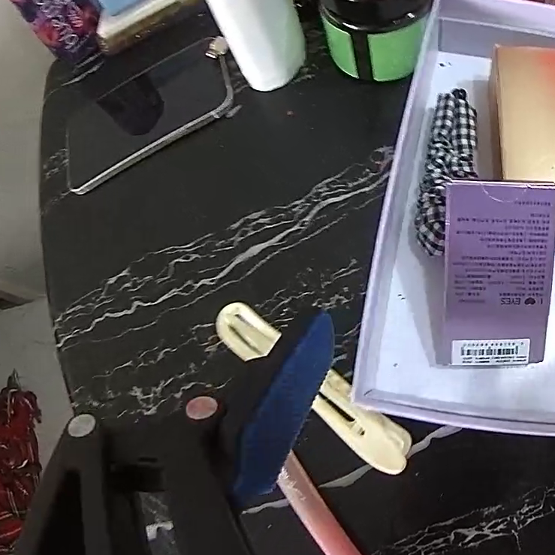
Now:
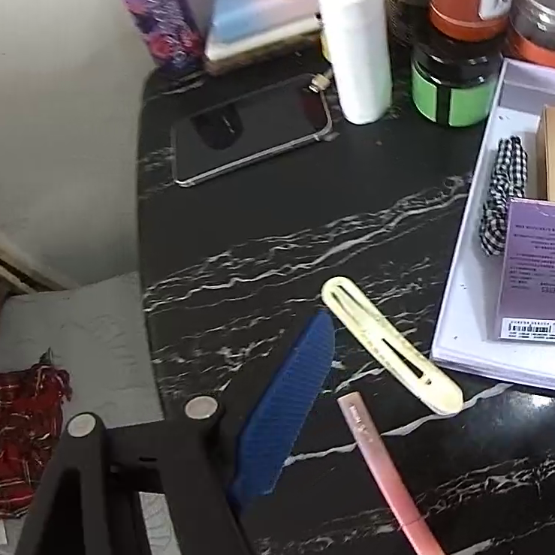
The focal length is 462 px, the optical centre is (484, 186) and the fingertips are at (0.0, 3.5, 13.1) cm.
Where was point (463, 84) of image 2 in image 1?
[384, 26]
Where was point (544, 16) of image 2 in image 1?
out of view
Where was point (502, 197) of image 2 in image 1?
[443, 174]
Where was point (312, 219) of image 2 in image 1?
[214, 222]
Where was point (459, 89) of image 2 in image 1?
[379, 34]
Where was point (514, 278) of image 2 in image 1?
[461, 289]
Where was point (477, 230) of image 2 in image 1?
[413, 219]
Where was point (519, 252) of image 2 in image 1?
[466, 255]
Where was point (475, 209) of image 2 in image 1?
[409, 191]
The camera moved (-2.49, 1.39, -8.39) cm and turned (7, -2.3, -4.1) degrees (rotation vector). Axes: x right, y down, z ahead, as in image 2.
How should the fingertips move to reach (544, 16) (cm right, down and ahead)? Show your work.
Same point in image 1: out of view, so can't triangulate
Estimated depth ≈ 30.9 cm
Right of the camera ≈ 4.3 cm
Down from the camera ≈ -12.0 cm
From the fingertips = (right, down, depth) - fingertips = (4.3, -12.0, 30.9) - (0.0, 3.5, 13.1) = (4.3, -15.5, 17.8) cm
Between the fingers? no
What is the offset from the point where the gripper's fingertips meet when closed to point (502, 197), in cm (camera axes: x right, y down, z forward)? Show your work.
Same point in image 1: (443, 174)
Lens distortion: small
With the camera's turn undone = (443, 174) rotated by (-7, 2.3, 4.1) degrees = (460, 228)
Disparity in x = 460 - 502 = -42 px
Pixels from centre = 460 - 484 = -24 px
Depth = (focal length · move right - pixels from centre · move ahead) / disparity = (462 · (-2.49) - (-24) · (-8.39)) / (-42) = (-1150.38 - 201.36) / (-42) = -1351.74 / (-42) = 32.2 cm
Right of the camera = (x - centre x) · depth / focal length = (502 - 484) · 32.2 / 462 = 1.3 cm
Down from the camera = (y - centre y) · depth / focal length = (197 - 186) · 32.2 / 462 = 0.8 cm
From the fingertips = (right, down, depth) - fingertips = (1.3, 0.8, 32.2) - (0.0, 3.5, 13.1) = (1.3, -2.7, 19.1) cm
Between the fingers? no
